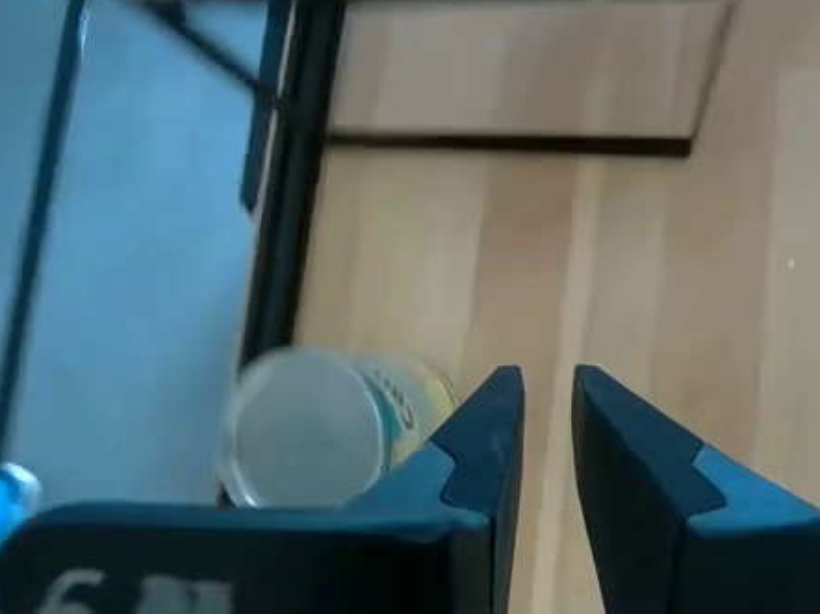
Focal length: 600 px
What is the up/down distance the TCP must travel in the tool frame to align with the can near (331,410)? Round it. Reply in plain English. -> Around 6 centimeters down, I think.
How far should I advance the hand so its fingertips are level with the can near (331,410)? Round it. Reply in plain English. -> It's 10 centimeters.
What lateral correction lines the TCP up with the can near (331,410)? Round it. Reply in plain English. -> Around 7 centimeters left.
